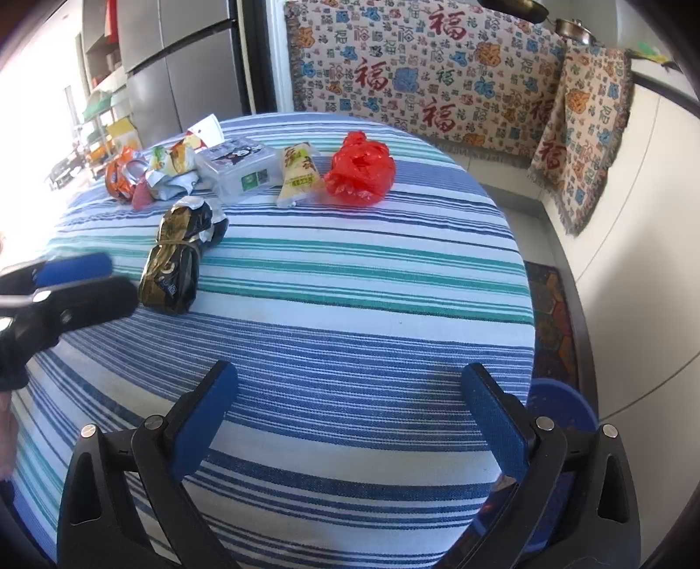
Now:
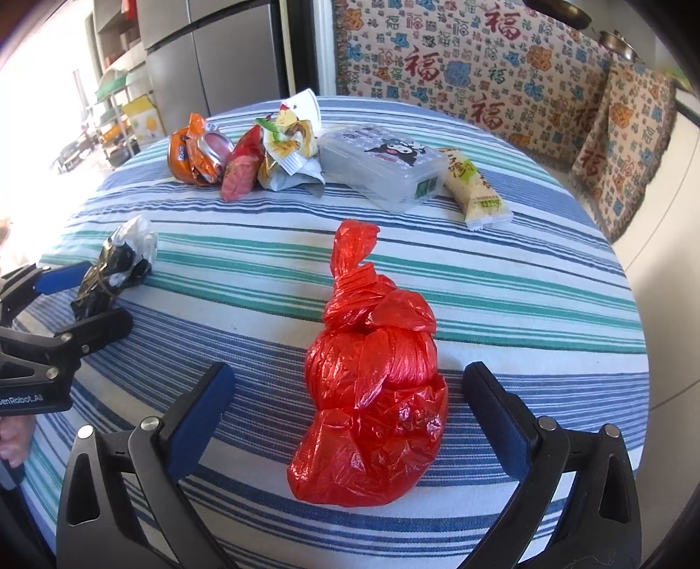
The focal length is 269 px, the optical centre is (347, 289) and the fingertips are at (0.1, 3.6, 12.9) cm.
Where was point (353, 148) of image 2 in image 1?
[206, 160]
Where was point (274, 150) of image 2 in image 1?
[156, 170]
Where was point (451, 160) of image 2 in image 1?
[288, 153]
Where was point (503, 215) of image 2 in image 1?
[319, 190]
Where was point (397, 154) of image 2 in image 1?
[233, 157]
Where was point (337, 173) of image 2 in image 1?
[206, 181]
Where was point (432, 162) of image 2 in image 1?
[257, 158]
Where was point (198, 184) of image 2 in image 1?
[123, 200]
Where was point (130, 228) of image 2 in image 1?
[79, 235]
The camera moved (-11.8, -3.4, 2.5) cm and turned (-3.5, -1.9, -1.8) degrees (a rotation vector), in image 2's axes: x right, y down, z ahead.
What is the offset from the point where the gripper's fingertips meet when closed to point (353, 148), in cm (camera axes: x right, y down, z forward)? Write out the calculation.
In image 1: (206, 160)
Lens distortion: too large to triangulate
Estimated depth ≈ 16.5 cm
Right of the camera ≈ 0.4 cm
Down from the camera ≈ -9.6 cm
Offset = (right, down, depth) − fingertips = (0.4, -9.6, 16.5) − (0.1, 3.6, 12.9) = (0.3, -13.2, 3.6) cm
Between the fingers? no
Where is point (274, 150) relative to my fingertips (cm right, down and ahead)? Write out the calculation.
In image 1: (156, 170)
Lens distortion: too large to triangulate
Estimated depth ≈ 14.9 cm
Right of the camera ≈ -4.6 cm
Down from the camera ≈ -8.7 cm
Offset = (right, down, depth) − fingertips = (-4.6, -8.7, 14.9) − (0.1, 3.6, 12.9) = (-4.7, -12.3, 2.0) cm
Between the fingers? no
